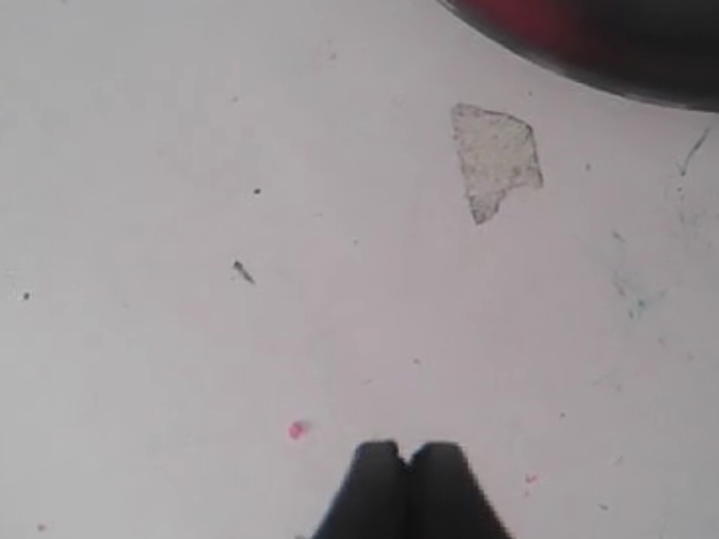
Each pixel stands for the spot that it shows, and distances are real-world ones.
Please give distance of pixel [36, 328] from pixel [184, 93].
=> about 0.073 metres
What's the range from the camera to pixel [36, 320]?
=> about 0.259 metres
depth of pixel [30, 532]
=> about 0.264 metres
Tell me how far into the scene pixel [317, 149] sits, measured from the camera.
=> about 0.256 metres
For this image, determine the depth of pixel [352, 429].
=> about 0.264 metres
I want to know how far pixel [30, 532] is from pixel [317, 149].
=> about 0.127 metres
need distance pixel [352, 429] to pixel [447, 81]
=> about 0.097 metres
